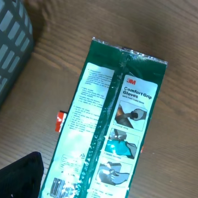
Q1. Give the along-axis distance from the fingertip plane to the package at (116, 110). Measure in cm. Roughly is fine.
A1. 19 cm

